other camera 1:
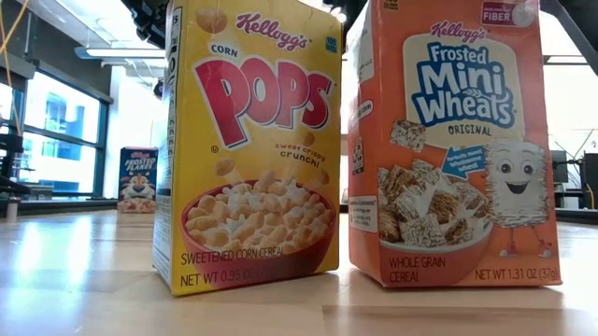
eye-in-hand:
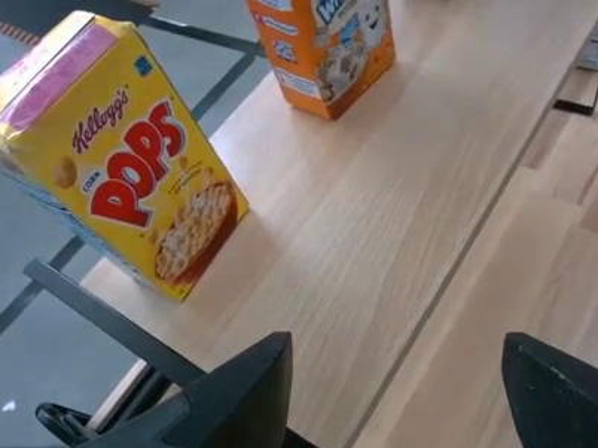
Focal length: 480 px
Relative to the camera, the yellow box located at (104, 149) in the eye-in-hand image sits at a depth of eight inches.
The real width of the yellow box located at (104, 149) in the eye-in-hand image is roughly three inches.
